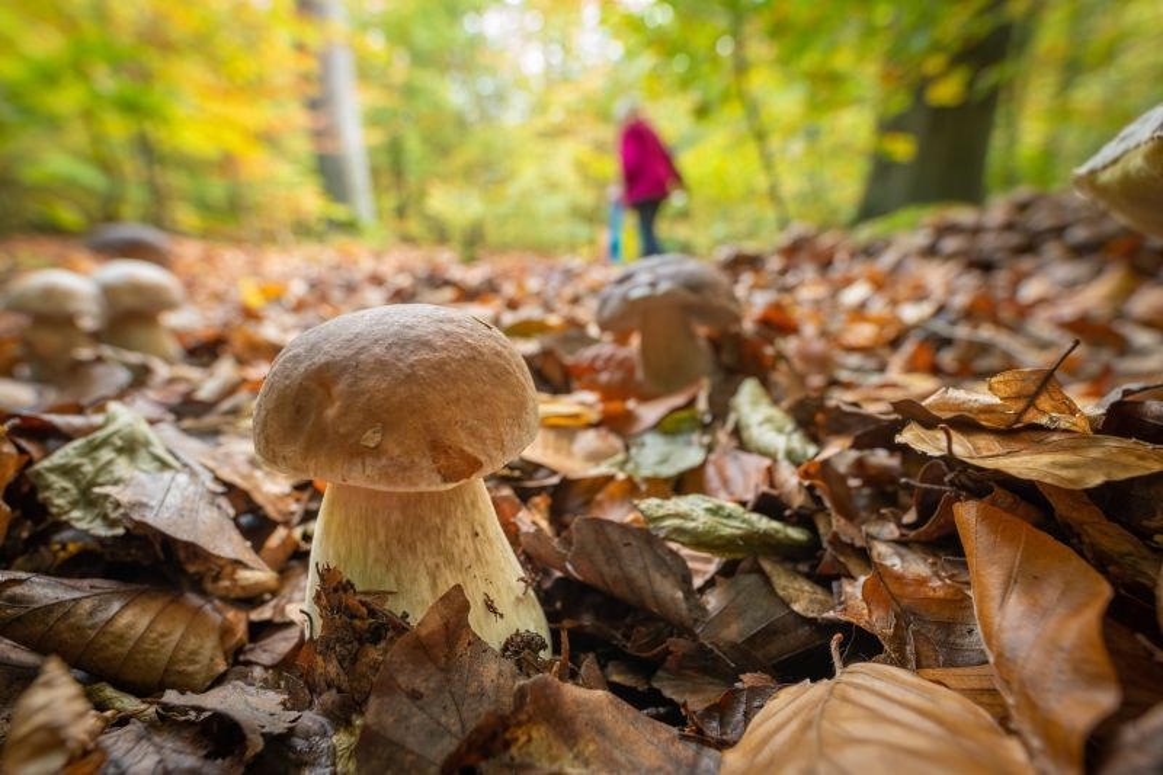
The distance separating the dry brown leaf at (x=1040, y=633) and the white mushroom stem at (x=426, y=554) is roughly 16.9 cm.
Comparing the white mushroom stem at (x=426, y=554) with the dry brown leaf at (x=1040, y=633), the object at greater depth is the white mushroom stem.
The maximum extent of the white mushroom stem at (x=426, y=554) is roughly 7.7 cm.
